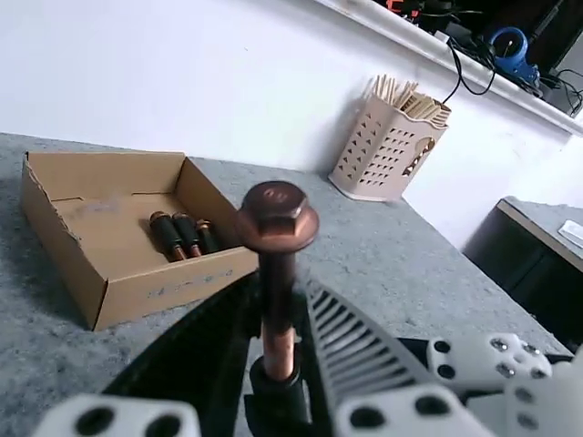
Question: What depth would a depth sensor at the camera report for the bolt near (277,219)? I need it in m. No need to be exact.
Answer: 0.10

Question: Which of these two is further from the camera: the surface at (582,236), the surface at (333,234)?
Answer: surface at (582,236)

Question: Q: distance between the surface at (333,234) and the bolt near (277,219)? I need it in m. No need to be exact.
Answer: 0.47

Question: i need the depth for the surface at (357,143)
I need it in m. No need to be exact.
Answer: 0.69

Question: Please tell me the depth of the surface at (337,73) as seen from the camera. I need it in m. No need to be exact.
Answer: 0.65

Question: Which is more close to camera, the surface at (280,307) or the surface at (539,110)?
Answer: surface at (280,307)

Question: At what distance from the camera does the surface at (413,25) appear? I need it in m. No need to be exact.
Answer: 0.63

